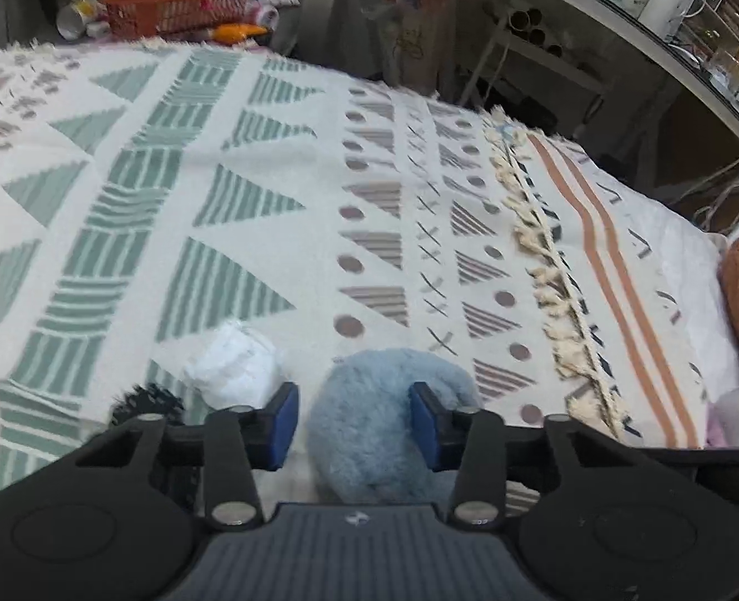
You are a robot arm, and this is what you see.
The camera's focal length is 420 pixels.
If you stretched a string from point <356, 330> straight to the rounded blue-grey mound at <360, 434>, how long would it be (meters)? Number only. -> 0.110
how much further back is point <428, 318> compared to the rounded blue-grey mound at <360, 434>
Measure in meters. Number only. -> 0.130
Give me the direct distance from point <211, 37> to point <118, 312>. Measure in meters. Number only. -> 0.423
